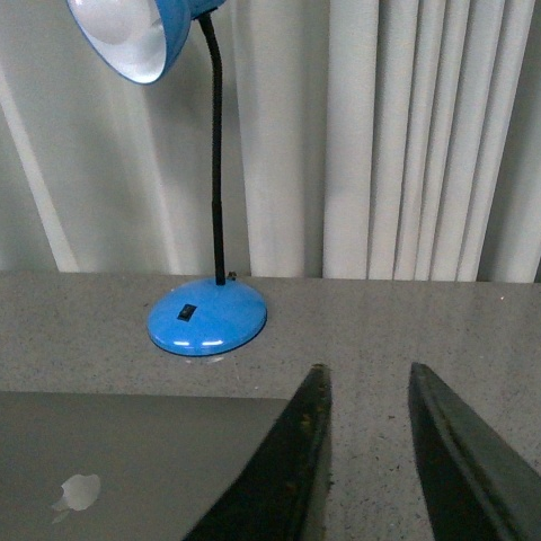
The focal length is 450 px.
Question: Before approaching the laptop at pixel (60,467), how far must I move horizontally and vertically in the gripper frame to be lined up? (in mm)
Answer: 219 mm to the left, then 241 mm down.

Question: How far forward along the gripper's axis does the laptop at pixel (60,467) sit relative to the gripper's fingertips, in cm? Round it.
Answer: 15 cm.

